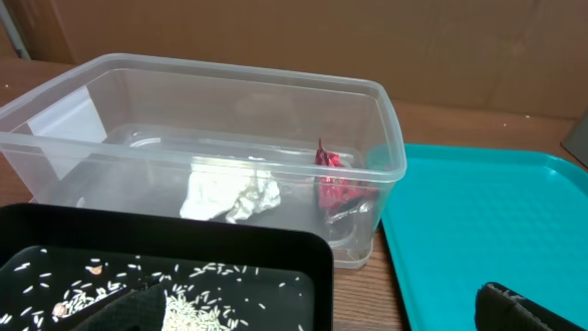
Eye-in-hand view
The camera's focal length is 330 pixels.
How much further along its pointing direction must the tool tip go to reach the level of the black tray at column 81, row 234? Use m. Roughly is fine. The black tray at column 81, row 234: 0.15m.
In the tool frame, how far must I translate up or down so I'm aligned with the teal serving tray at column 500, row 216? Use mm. Shift 127mm down.
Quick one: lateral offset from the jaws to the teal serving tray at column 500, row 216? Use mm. I'd say 203mm right.
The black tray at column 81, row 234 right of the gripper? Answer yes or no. no
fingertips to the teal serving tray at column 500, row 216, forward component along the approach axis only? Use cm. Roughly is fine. Looks like 24cm.
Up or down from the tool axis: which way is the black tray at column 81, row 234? Go down.
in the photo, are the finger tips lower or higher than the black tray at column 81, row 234 The finger tips are lower in the photo.
